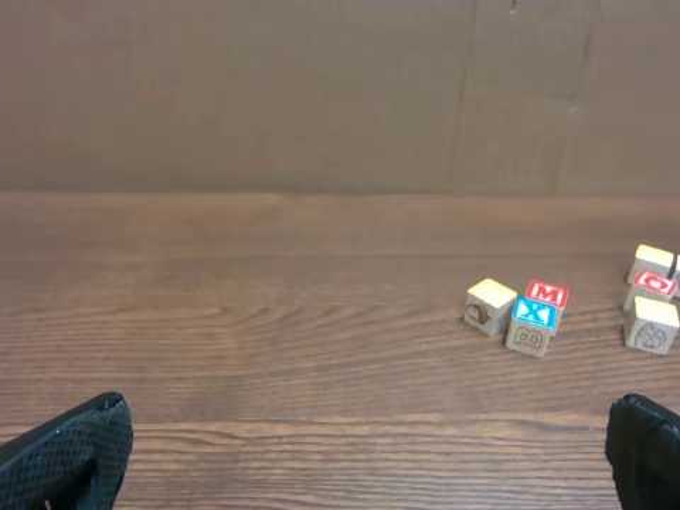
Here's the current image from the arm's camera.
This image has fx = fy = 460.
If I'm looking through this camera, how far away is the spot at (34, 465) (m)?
0.067 meters

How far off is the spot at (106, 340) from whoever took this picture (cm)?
36.6 centimeters

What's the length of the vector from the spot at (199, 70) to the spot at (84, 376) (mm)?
382 millimeters

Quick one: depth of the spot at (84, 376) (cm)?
33.3 centimeters

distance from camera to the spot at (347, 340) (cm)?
36.4 centimeters

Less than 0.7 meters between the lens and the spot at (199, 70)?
yes

